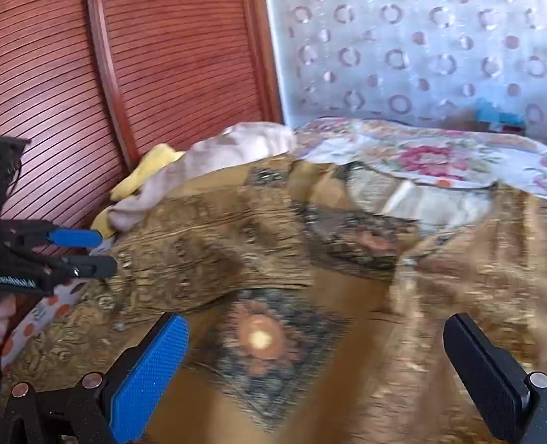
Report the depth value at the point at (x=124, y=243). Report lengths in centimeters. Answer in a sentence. From where the picture was taken, the point at (x=124, y=243) is about 31.7 cm away.
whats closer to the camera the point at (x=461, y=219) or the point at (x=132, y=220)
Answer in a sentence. In this photo, of the point at (x=461, y=219) and the point at (x=132, y=220), the one closer to the camera is the point at (x=461, y=219).
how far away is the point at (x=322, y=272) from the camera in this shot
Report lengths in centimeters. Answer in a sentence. The point at (x=322, y=272) appears at a camera distance of 24.3 cm.
